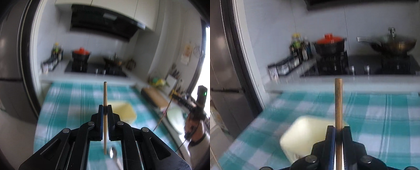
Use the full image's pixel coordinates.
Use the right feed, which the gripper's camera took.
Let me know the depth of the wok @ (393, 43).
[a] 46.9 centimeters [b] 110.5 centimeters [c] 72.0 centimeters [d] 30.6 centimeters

c

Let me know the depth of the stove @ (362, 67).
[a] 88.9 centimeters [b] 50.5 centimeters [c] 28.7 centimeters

a

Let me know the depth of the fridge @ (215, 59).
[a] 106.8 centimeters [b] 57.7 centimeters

a

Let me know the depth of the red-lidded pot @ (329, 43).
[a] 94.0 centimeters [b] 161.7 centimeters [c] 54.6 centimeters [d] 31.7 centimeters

a

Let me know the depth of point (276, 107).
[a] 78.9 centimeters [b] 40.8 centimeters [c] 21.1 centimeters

a

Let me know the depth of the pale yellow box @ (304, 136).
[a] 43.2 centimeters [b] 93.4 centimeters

a

